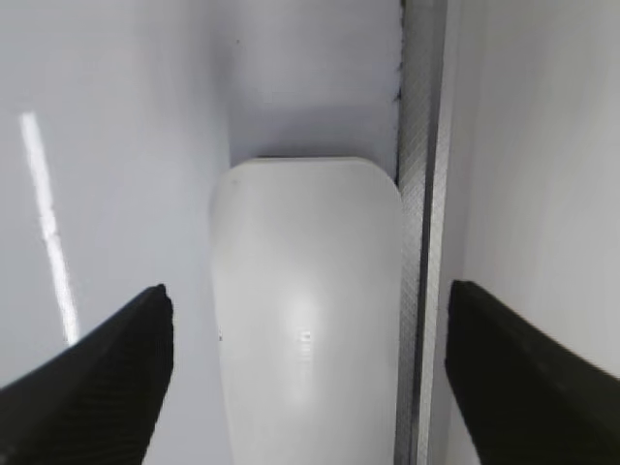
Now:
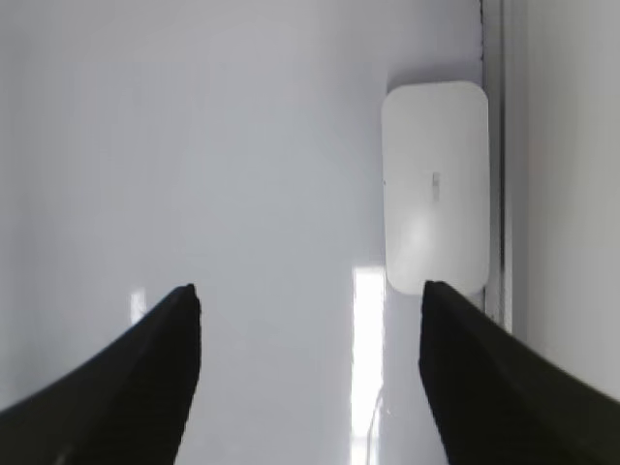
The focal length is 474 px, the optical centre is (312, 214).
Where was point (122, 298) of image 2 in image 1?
out of view
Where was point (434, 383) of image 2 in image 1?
on the gripper
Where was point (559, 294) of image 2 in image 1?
hidden
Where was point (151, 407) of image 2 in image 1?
on the gripper
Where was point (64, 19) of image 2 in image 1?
out of view
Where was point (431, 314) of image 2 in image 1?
on the gripper
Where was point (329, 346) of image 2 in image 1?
out of view
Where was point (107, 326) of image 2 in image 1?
out of view
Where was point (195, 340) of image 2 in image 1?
on the gripper
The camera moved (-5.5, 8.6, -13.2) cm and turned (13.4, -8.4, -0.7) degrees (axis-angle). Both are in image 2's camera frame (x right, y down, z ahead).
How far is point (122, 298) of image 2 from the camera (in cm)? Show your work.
Same point in image 1: out of view, so can't triangulate
Depth ≈ 36.2 cm
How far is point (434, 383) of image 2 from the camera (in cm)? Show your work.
Same point in image 1: it moves with the camera, so can't triangulate
Depth ≈ 10.8 cm
